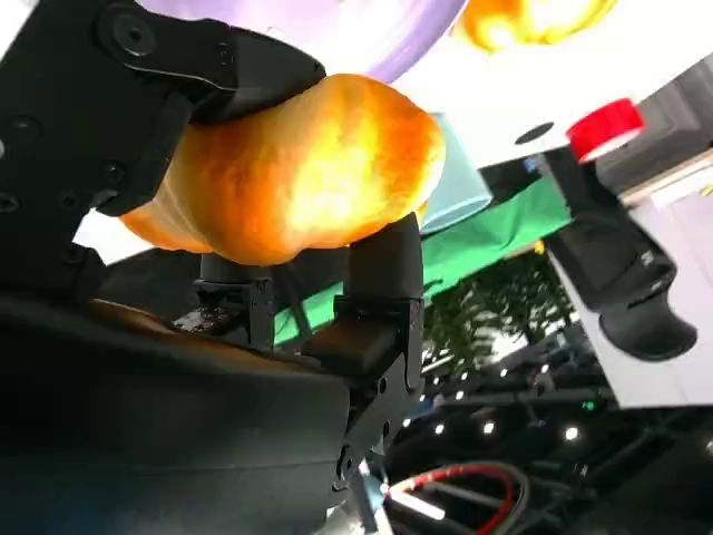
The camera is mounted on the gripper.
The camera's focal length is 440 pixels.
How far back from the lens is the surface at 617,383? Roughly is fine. 8ft
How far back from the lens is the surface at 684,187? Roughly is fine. 5ft
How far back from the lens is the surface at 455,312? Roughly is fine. 14ft
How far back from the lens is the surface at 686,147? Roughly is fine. 5ft
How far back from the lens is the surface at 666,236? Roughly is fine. 6ft
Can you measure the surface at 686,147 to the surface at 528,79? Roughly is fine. 5ft
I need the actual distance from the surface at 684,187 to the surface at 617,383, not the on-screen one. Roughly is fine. 4ft
